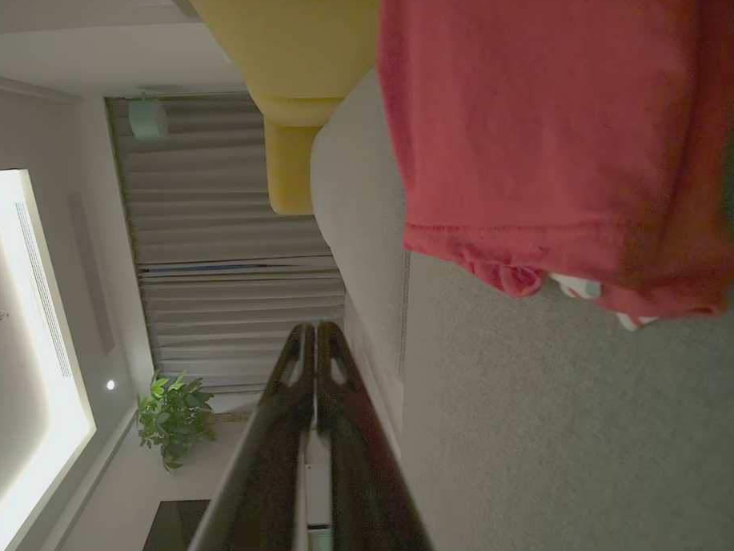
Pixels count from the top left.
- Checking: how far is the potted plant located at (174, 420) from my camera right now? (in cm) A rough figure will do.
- 311 cm.
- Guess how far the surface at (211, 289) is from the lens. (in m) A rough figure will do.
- 3.73 m.
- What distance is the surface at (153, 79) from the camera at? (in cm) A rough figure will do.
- 256 cm.
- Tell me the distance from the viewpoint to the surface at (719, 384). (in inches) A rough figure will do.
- 5 in.
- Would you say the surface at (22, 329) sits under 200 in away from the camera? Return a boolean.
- True
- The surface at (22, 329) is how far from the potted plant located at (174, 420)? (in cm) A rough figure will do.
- 138 cm.
